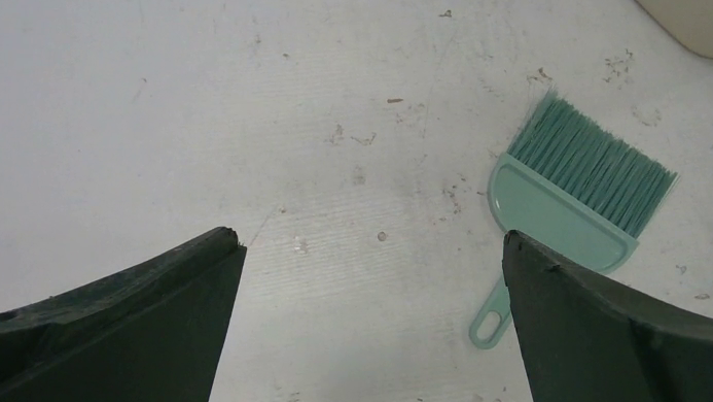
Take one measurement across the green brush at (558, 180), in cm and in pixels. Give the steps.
Physical size ≈ 11.8 cm
Opposite edges: (510, 147), (637, 235)
Size in pixels = √((637 - 510)² + (235 - 147)²) = 155 px
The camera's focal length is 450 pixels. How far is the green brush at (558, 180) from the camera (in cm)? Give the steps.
Distance = focal length × physical size / size in pixels = 450 × 11.8 / 155 = 34.3 cm
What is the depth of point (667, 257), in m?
0.337
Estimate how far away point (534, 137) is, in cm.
35.4
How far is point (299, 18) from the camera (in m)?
0.374
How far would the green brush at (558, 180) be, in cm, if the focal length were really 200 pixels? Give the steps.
Distance = focal length × physical size / size in pixels = 200 × 11.8 / 155 = 15.2 cm
